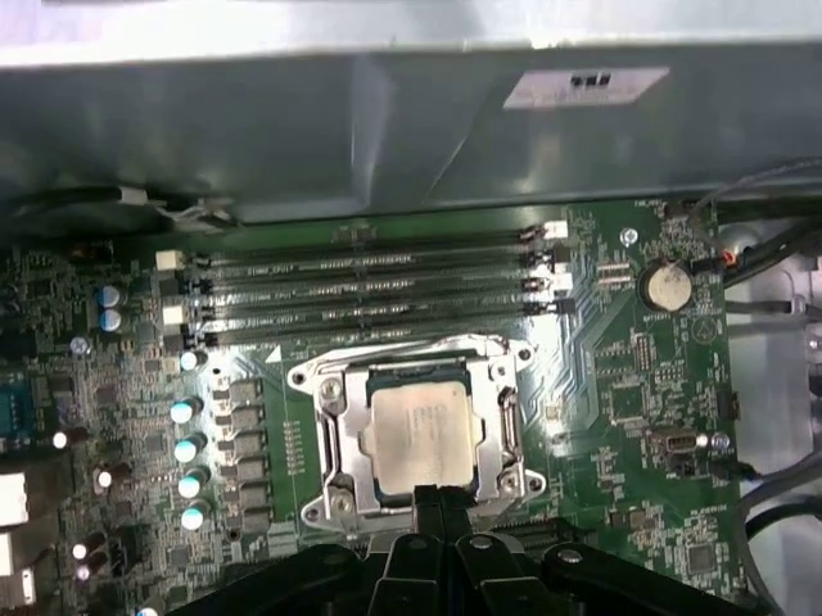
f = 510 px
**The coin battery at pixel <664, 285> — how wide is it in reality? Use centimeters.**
about 2cm

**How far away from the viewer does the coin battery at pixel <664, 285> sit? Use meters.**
about 0.22m

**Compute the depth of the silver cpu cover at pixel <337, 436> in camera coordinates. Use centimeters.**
about 20cm

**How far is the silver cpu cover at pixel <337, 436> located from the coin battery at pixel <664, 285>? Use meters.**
about 0.15m

